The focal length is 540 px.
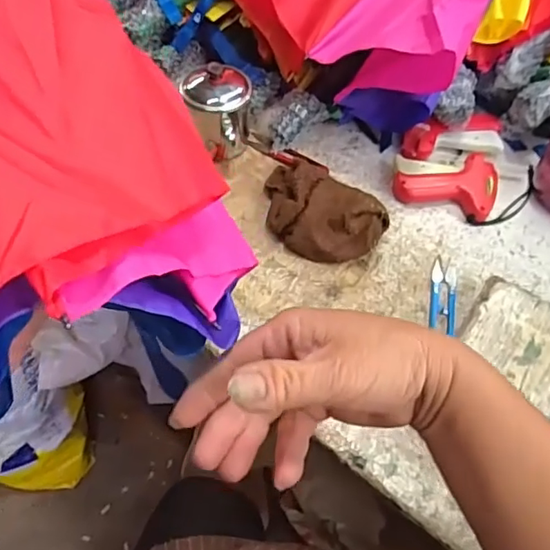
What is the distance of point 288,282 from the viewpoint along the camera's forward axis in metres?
0.576

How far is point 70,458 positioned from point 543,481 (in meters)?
1.108

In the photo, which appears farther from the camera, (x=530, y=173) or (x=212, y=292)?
(x=530, y=173)

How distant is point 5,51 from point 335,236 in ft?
1.294

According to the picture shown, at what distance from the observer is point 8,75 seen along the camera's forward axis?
0.765 feet

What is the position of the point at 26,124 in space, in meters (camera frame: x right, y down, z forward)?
(-0.106, -0.064, 0.228)

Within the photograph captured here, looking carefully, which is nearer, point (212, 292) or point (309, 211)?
point (212, 292)

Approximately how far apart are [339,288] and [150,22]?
44.3 centimetres

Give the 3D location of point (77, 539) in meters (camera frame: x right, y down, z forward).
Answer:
(-0.421, 0.562, 1.149)

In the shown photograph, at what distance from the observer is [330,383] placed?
9.98 inches

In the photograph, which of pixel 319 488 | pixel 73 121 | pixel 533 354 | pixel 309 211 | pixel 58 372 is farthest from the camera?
pixel 319 488

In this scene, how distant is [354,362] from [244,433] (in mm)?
80

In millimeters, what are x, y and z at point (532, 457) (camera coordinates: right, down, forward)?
(120, 85, 256)

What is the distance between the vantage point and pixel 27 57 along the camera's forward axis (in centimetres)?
23.8

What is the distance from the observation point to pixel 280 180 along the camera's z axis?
643 millimetres

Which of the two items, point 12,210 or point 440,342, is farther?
point 440,342

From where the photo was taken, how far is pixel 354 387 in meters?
0.257

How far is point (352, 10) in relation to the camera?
60.4cm

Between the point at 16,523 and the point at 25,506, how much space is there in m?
0.036

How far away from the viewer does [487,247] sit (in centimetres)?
62.7

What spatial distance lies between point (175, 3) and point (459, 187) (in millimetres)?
448

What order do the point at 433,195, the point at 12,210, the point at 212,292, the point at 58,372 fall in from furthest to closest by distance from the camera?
1. the point at 58,372
2. the point at 433,195
3. the point at 212,292
4. the point at 12,210

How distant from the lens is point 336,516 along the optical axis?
3.413ft
